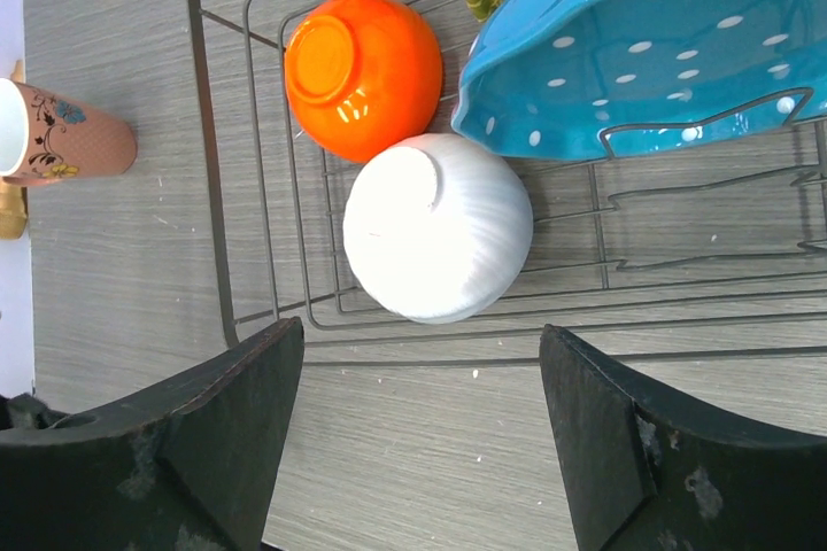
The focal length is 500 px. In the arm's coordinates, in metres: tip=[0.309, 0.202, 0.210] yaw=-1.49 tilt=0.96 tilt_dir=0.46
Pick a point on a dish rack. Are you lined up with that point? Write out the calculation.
Dish rack: pixel (588, 280)
Spot straight below the gripper: (562, 300)
Error right in the picture ≈ 0.016 m
Error up in the picture ≈ 0.013 m
Picture right, in the arm's axes = (cos(yaw), sin(yaw)) = (cos(-1.49), sin(-1.49)) = (0.081, -0.997)
Picture up, in the arm's axes = (-sin(yaw), cos(yaw)) = (0.997, 0.081)
Move = error right × picture right + error up × picture up = 0.016 × (0.081, -0.997) + 0.013 × (0.997, 0.081) = (0.014, -0.015) m
Target = tip + move = (0.309, 0.202) + (0.014, -0.015) = (0.323, 0.187) m
Distance to move = √(0.014² + (-0.015)²) = 0.021 m
Lined up (within 0.02 m)? 0.021 ≥ 0.02, so no
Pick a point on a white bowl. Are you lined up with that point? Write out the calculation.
White bowl: pixel (440, 212)
Spot straight below the gripper: (562, 300)
Error right in the picture ≈ -0.041 m
Error up in the picture ≈ 0.048 m
Picture right, in the arm's axes = (cos(yaw), sin(yaw)) = (cos(-1.49), sin(-1.49)) = (0.081, -0.997)
Picture up, in the arm's axes = (-sin(yaw), cos(yaw)) = (0.997, 0.081)
Move = error right × picture right + error up × picture up = -0.041 × (0.081, -0.997) + 0.048 × (0.997, 0.081) = (0.045, 0.045) m
Target = tip + move = (0.309, 0.202) + (0.045, 0.045) = (0.354, 0.247) m
Distance to move = √(0.045² + 0.045²) = 0.064 m
Lined up (within 0.02 m)? 0.064 ≥ 0.02, so no
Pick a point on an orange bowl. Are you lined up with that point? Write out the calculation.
Orange bowl: pixel (362, 62)
Spot straight below the gripper: (562, 300)
Error right in the picture ≈ -0.100 m
Error up in the picture ≈ 0.142 m
Picture right, in the arm's axes = (cos(yaw), sin(yaw)) = (cos(-1.49), sin(-1.49)) = (0.081, -0.997)
Picture up, in the arm's axes = (-sin(yaw), cos(yaw)) = (0.997, 0.081)
Move = error right × picture right + error up × picture up = -0.100 × (0.081, -0.997) + 0.142 × (0.997, 0.081) = (0.133, 0.111) m
Target = tip + move = (0.309, 0.202) + (0.133, 0.111) = (0.442, 0.313) m
Distance to move = √(0.133² + 0.111²) = 0.173 m
Lined up (within 0.02 m)? 0.173 ≥ 0.02, so no
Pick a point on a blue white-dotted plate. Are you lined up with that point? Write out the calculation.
Blue white-dotted plate: pixel (626, 77)
Spot straight below the gripper: (562, 300)
Error right in the picture ≈ 0.047 m
Error up in the picture ≈ 0.103 m
Picture right, in the arm's axes = (cos(yaw), sin(yaw)) = (cos(-1.49), sin(-1.49)) = (0.081, -0.997)
Picture up, in the arm's axes = (-sin(yaw), cos(yaw)) = (0.997, 0.081)
Move = error right × picture right + error up × picture up = 0.047 × (0.081, -0.997) + 0.103 × (0.997, 0.081) = (0.106, -0.039) m
Target = tip + move = (0.309, 0.202) + (0.106, -0.039) = (0.415, 0.163) m
Distance to move = √(0.106² + (-0.039)²) = 0.113 m
Lined up (within 0.02 m)? 0.113 ≥ 0.02, so no
